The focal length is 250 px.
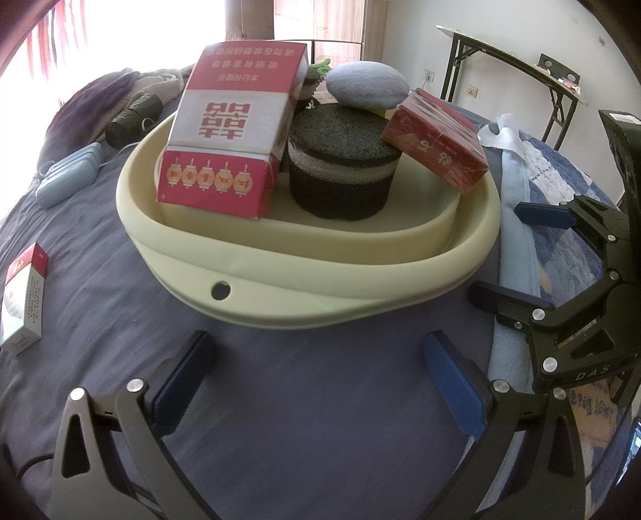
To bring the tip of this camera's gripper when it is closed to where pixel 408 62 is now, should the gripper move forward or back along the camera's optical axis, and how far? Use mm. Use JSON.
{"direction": "forward", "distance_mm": 1274}

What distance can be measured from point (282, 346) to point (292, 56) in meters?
0.133

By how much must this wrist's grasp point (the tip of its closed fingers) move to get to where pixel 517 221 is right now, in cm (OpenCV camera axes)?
(16.0, -6.8, 2.0)

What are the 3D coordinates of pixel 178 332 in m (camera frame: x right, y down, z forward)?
(-0.073, 0.036, 0.109)

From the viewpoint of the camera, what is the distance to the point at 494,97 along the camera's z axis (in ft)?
4.028

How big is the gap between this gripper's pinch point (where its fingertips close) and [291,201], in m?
0.071

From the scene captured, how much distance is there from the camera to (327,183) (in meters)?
0.110

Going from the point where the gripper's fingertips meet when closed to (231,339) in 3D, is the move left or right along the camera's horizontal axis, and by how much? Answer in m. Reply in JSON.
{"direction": "left", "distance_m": 0.043}

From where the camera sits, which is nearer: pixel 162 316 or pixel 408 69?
pixel 162 316

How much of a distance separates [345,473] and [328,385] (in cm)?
4.5

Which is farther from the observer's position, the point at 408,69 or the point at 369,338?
the point at 408,69

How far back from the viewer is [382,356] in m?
0.110

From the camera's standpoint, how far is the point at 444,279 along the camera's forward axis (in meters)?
0.076

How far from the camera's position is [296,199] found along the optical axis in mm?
132

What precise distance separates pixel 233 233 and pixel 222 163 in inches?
1.20

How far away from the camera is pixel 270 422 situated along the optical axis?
0.296ft

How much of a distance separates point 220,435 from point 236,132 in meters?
0.133

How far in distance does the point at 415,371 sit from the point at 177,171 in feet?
0.477

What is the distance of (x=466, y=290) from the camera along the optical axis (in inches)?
5.13

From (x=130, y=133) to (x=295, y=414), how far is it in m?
0.329

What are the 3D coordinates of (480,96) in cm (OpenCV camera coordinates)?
(128.1, -132.4, 130.2)

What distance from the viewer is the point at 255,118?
8.8 centimetres

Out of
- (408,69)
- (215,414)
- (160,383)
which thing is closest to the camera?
(160,383)

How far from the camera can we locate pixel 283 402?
0.096m

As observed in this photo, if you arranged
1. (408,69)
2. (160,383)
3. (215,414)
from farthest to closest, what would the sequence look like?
(408,69) → (215,414) → (160,383)

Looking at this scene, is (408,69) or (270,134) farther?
(408,69)

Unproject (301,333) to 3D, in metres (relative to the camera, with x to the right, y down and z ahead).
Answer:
(-0.009, 0.034, 0.114)
